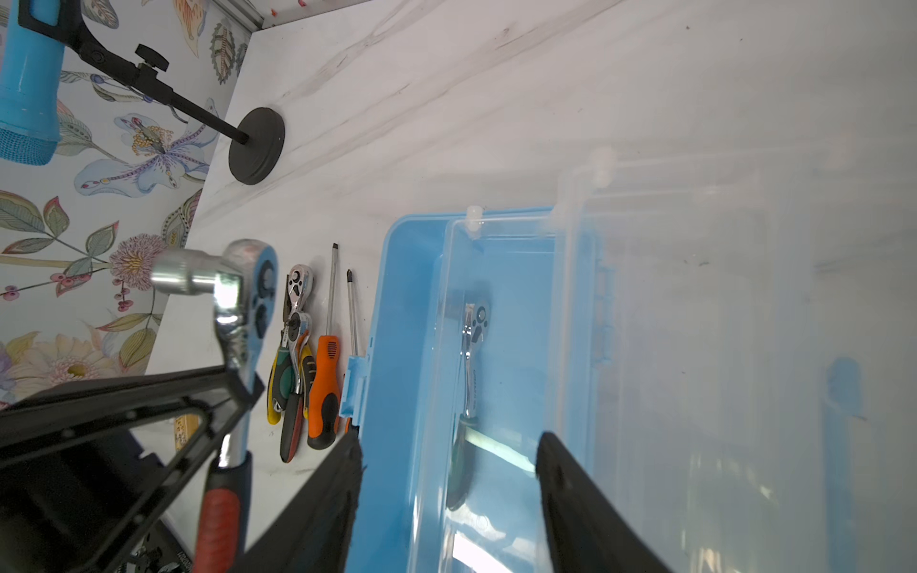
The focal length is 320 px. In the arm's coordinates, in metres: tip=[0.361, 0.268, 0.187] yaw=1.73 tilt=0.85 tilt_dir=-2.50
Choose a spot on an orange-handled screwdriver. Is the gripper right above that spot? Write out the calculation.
Orange-handled screwdriver: pixel (326, 390)
Spot straight below the gripper: (547, 397)
Gap right in the picture ~ -0.210 m
Gap up in the picture ~ -0.001 m
Picture right, in the arm's axes = (cos(yaw), sin(yaw)) = (cos(1.73), sin(1.73)) = (-0.159, 0.987)
Picture up, in the arm's axes = (-sin(yaw), cos(yaw)) = (-0.987, -0.159)
Move = gap right * picture right + gap up * picture up = -0.210 * (-0.159, 0.987) + (-0.001) * (-0.987, -0.159) = (0.034, -0.207) m
New position = tip + move = (0.361, 0.268) + (0.034, -0.207) = (0.395, 0.061) m
Length of the move = sqrt(0.034**2 + (-0.207)**2) = 0.210 m
Lined up (within 0.02 m)? 0.210 >= 0.02, so no
